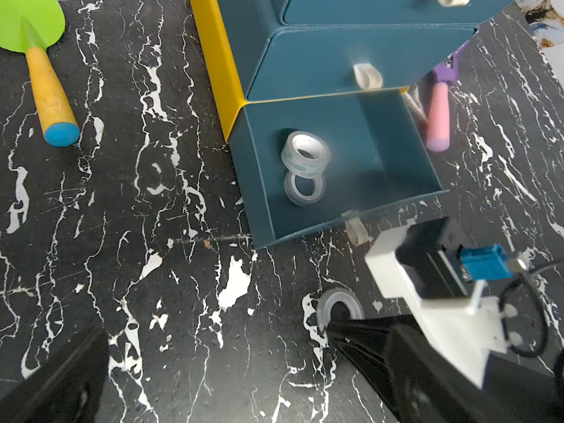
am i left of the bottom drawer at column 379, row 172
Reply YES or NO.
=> YES
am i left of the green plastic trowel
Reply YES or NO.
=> NO
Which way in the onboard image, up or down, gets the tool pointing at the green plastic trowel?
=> up
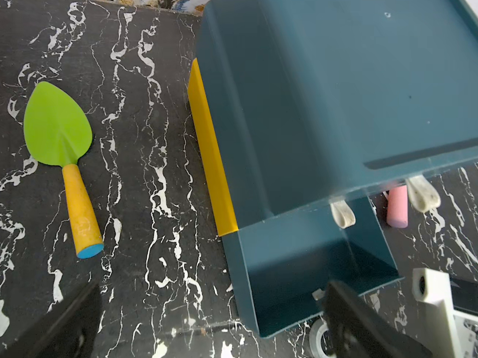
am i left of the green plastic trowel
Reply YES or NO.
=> NO
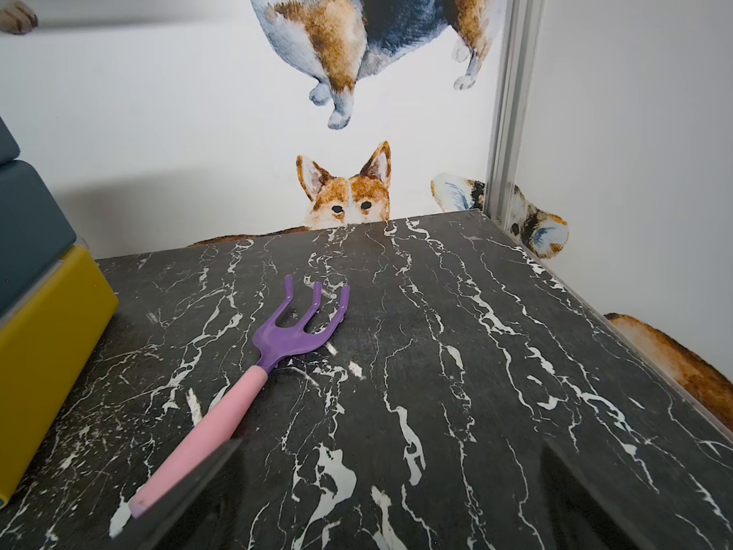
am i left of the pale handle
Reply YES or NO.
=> NO
